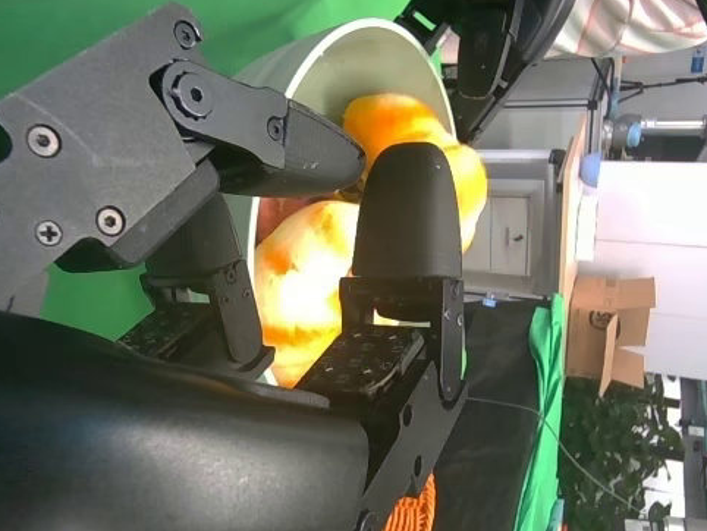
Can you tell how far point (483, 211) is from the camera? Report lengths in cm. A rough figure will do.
Roughly 228 cm.
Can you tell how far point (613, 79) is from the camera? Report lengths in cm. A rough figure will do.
Roughly 250 cm.
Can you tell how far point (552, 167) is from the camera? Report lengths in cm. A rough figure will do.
Roughly 209 cm.
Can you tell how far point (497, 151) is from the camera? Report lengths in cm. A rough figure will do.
Roughly 221 cm.
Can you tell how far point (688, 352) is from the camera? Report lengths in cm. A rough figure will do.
Roughly 250 cm.
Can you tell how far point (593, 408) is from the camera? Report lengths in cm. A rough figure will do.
Roughly 404 cm.
